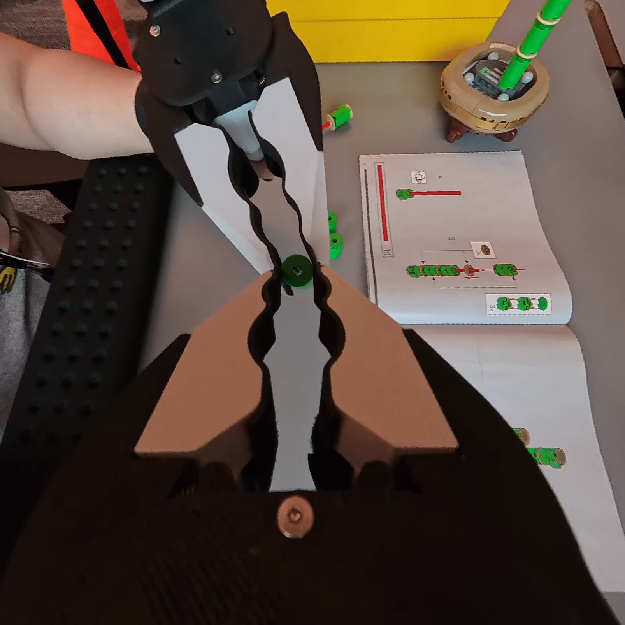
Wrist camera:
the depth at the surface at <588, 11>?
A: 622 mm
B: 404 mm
B
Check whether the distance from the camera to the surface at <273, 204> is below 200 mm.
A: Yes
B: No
B
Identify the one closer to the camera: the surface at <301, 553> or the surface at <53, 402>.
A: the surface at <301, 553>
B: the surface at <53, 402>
A
